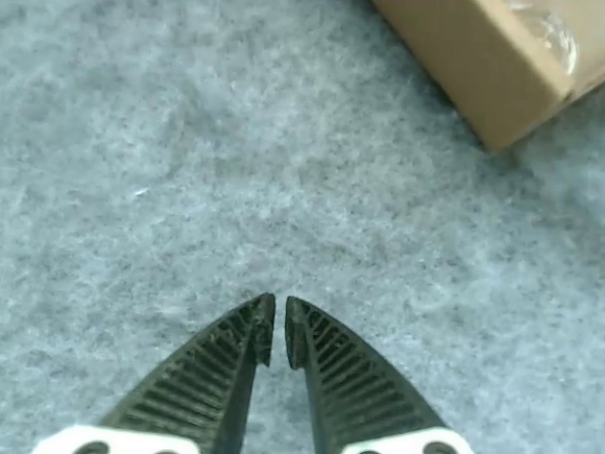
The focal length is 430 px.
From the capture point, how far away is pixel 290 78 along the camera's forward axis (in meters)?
0.148

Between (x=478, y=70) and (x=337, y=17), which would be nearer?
(x=478, y=70)

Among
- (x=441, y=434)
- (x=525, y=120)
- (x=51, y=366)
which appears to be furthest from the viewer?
(x=51, y=366)

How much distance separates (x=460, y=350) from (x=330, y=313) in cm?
4.1

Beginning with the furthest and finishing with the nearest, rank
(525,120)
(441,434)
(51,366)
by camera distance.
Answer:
(51,366)
(525,120)
(441,434)

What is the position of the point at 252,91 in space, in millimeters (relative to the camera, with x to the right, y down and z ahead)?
(-17, -46, 147)

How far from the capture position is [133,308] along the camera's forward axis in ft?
0.453

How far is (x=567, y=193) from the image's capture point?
139 millimetres

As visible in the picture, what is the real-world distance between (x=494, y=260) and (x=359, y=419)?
0.079 m

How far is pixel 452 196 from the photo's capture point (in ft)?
0.460

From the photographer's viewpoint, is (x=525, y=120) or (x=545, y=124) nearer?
(x=525, y=120)

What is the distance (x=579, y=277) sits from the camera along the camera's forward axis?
135 mm

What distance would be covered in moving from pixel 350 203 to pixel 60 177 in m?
0.096

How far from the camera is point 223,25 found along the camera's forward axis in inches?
5.95

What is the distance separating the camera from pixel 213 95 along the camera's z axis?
0.147 meters

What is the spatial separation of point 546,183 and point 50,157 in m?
0.164

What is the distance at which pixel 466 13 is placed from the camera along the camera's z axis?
11.0cm

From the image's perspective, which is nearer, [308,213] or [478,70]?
[478,70]

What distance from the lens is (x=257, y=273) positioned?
0.454 ft

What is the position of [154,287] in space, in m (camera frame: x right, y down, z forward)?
(-0.047, 0.019, 0.139)

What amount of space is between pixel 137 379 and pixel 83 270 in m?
0.039

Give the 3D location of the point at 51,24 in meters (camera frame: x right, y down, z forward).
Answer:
(-0.088, -0.071, 0.153)
